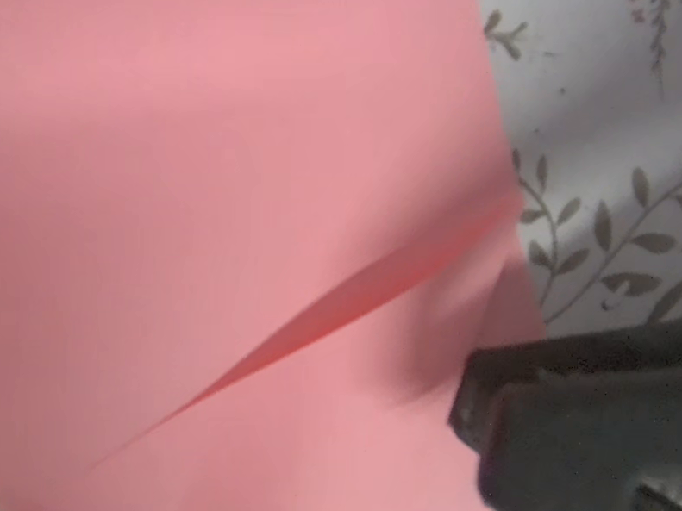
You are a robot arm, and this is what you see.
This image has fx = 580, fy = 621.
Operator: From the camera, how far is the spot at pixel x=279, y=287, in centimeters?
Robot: 9.4 cm
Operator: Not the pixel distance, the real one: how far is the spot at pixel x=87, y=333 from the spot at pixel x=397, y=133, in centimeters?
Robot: 5.7 cm
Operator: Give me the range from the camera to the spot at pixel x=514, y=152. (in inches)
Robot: 4.6 in
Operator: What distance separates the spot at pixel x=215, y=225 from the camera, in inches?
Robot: 3.4 in
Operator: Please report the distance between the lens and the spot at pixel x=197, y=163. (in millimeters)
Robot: 85 mm
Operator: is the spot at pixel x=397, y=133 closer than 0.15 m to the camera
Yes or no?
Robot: Yes
